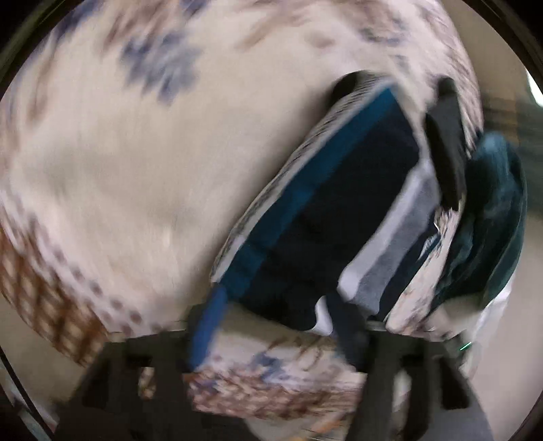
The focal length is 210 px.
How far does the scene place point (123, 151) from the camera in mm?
101

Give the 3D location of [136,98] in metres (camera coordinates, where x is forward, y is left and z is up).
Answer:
(0.094, 0.087, 0.086)

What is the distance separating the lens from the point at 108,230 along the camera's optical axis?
10.9cm

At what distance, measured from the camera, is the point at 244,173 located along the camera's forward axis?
14.5 cm

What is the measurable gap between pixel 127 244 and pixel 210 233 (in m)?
0.061

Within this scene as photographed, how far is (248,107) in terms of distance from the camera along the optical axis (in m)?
0.131

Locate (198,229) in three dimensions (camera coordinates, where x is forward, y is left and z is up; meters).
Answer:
(0.140, 0.051, 0.001)

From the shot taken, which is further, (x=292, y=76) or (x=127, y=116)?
(x=292, y=76)

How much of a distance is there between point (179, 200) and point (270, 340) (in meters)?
0.173

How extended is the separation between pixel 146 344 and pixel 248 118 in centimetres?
14.8

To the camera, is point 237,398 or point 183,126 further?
point 237,398

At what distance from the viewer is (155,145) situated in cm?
11.1

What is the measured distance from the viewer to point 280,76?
0.133 meters

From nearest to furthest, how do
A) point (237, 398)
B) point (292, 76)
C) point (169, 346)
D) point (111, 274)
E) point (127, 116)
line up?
point (169, 346) → point (127, 116) → point (111, 274) → point (292, 76) → point (237, 398)

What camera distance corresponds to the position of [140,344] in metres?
0.062

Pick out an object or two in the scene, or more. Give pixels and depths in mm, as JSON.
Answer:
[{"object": "floral blanket", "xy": [136, 170], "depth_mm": 109}]

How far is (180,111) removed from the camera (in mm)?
111

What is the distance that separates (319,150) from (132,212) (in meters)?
0.127
